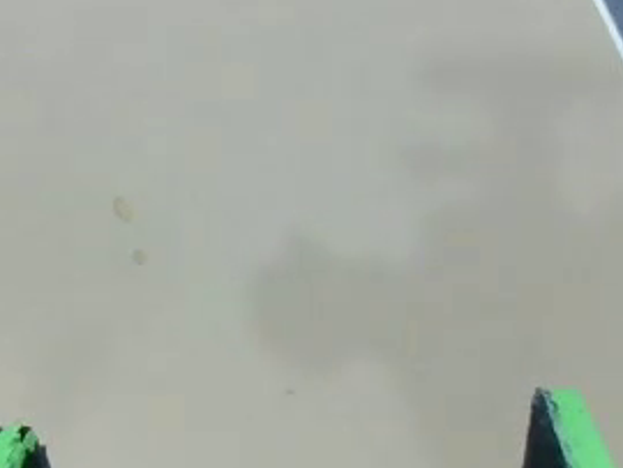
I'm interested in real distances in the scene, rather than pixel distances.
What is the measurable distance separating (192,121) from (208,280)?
0.071m

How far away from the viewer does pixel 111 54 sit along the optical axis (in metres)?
0.381

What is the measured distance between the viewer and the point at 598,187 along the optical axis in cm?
31.8

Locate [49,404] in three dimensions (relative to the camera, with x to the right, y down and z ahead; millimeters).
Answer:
(-128, 84, 394)

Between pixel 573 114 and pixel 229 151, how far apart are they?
0.146 metres

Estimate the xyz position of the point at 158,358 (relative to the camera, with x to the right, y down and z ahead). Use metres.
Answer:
(-0.069, 0.057, 0.374)

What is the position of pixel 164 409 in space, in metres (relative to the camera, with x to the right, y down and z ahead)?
(-0.066, 0.080, 0.375)

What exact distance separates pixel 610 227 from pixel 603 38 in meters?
0.075

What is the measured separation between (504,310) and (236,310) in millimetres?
114

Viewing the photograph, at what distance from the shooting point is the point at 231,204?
36.3 centimetres

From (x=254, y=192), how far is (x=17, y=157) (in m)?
0.129

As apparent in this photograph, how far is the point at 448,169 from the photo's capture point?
0.336 meters

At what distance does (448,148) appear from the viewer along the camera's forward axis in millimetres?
336

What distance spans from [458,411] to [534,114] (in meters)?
0.123

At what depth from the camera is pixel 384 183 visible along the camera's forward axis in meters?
0.343

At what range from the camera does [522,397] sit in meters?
0.326

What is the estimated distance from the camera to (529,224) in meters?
0.326

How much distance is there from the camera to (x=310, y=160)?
13.88 inches
